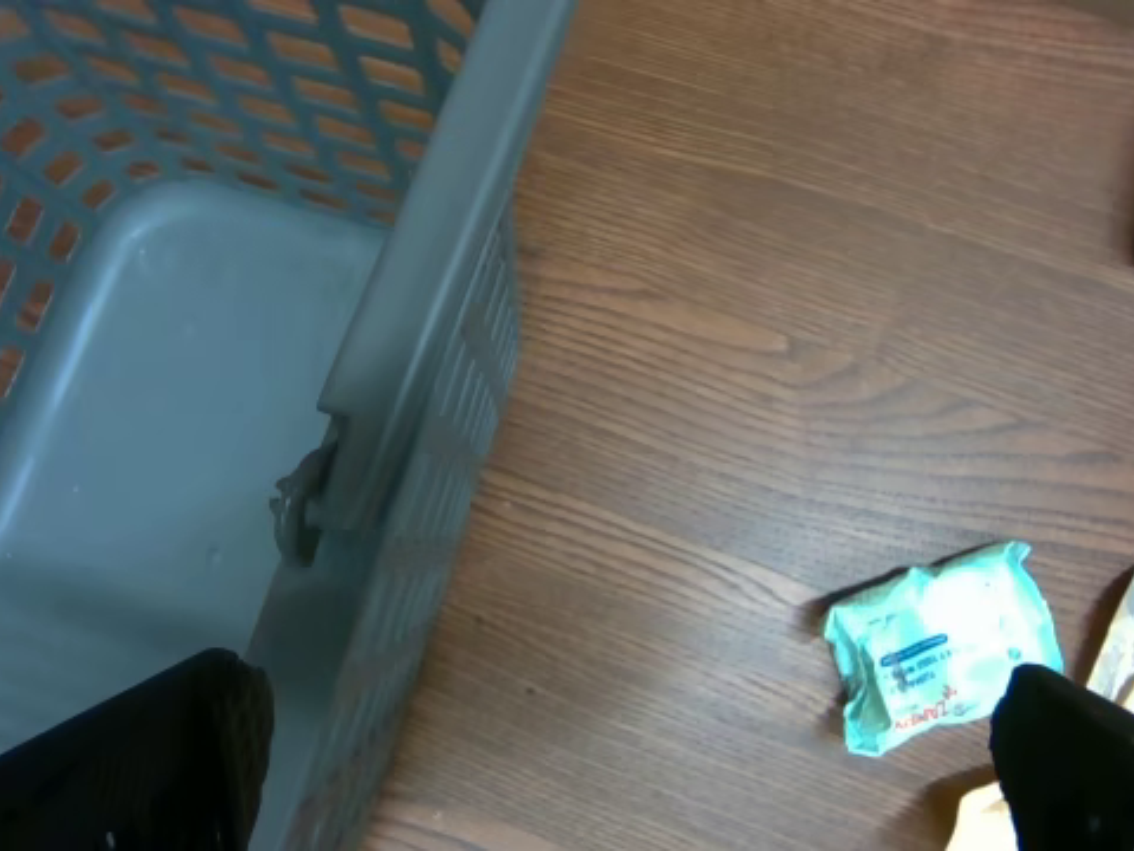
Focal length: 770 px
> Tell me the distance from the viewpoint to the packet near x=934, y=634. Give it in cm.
Depth: 36.6 centimetres.
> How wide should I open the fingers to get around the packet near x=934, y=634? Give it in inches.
About 2.9 inches across.
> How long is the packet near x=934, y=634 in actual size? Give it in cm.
10.5 centimetres.
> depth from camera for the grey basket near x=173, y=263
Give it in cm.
Depth: 40.1 centimetres.
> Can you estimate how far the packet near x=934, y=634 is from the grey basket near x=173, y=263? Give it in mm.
The distance is about 429 millimetres.
